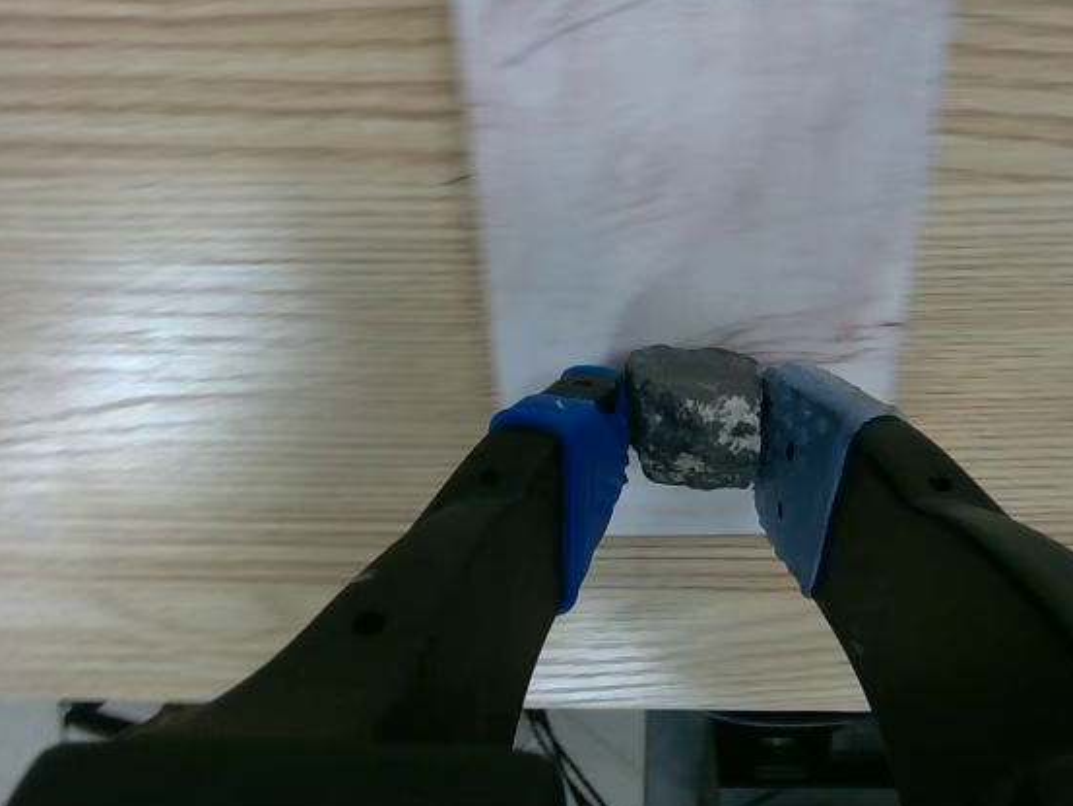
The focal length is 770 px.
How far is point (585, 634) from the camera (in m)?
0.160
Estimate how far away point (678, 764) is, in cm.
48.2
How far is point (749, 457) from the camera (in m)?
0.133
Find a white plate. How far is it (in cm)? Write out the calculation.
Location: (703, 150)
Endpoints: (476, 159), (928, 159)
Size in the image = 928 - 476 = 452 px
Actual size ≈ 6.2 cm
Distance = focal length × actual size / size in the image = 770 × 6.2 / 452 = 10.6 cm
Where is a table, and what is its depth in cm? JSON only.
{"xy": [227, 208], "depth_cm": 11.8}
